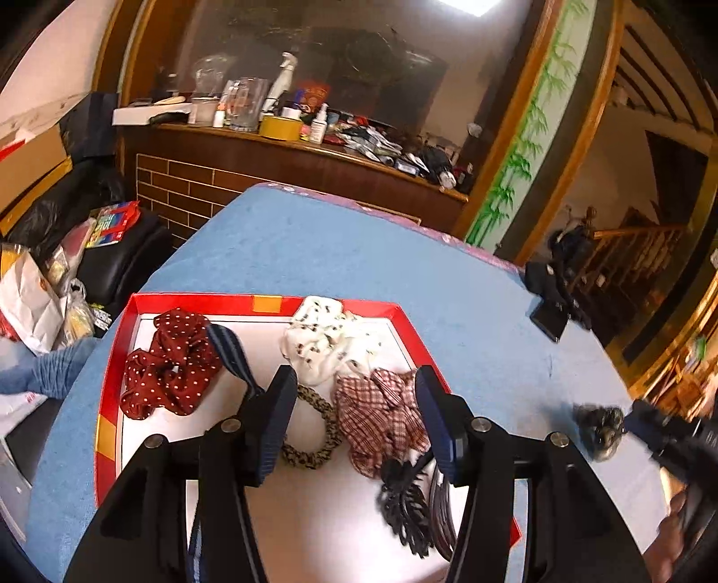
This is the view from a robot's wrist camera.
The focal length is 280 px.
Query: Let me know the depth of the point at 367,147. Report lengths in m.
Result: 0.662 meters
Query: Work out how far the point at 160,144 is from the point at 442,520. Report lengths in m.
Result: 1.022 meters
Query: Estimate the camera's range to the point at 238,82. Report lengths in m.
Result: 0.484 meters
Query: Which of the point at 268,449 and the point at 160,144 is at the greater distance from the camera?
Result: The point at 160,144
